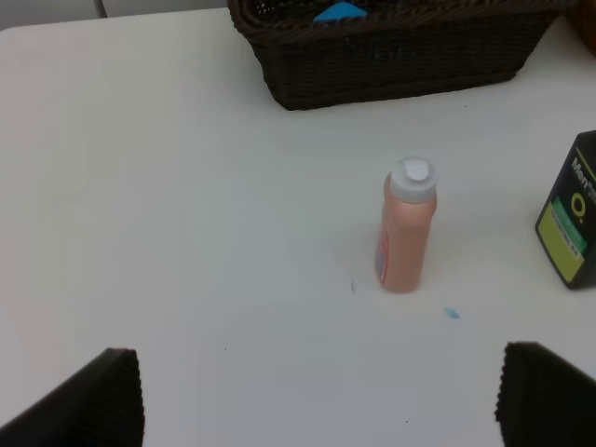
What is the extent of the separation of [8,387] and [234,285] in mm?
166

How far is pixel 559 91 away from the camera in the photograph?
56.5 cm

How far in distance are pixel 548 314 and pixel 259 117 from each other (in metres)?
0.317

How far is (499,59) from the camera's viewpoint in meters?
0.543

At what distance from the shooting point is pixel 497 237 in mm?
452

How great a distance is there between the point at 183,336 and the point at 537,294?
0.259 meters

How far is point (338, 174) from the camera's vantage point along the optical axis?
0.506 metres

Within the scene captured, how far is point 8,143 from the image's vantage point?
0.549m

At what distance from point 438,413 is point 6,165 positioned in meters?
0.435

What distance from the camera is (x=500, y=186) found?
488mm

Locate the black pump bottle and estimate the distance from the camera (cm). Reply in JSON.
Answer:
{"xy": [573, 224], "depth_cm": 38.8}

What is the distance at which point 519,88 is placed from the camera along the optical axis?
57.0 cm

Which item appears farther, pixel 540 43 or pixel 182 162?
pixel 540 43

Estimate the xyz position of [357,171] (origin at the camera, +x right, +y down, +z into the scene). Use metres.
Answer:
(0.049, -0.050, 0.507)

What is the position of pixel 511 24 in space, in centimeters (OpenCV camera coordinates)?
(18.5, -17.9, 50.6)

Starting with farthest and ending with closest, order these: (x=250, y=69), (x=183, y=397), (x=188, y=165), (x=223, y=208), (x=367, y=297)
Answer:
1. (x=250, y=69)
2. (x=188, y=165)
3. (x=223, y=208)
4. (x=367, y=297)
5. (x=183, y=397)

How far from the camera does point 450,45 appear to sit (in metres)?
0.518

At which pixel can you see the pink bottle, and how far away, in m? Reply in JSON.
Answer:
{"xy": [409, 228], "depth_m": 0.357}

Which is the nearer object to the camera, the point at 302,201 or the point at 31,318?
the point at 31,318
